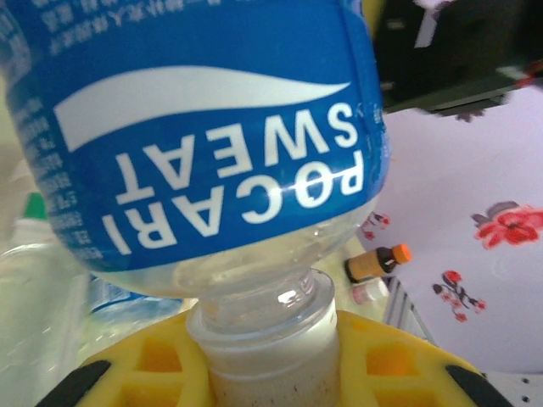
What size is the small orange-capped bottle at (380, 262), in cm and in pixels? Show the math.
Actual span ≈ 10.5 cm
Edge pixels: (347, 275), (409, 251)
Span in pixels = √((409 − 347)² + (275 − 251)²) = 66 px
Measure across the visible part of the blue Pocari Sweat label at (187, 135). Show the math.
Actual span ≈ 7.4 cm
Edge pixels: (19, 135), (384, 135)
Span in pixels = 384 − 19 = 365 px
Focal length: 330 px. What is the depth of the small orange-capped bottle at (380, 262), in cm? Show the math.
Depth = focal length × actual span / span in pixels = 330 × 10.5 / 66 = 52.5 cm
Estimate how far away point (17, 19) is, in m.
0.056
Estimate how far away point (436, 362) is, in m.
0.068
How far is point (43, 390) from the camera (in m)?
0.203
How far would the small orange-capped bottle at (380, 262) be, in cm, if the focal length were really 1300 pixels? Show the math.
Depth = focal length × actual span / span in pixels = 1300 × 10.5 / 66 = 206.8 cm
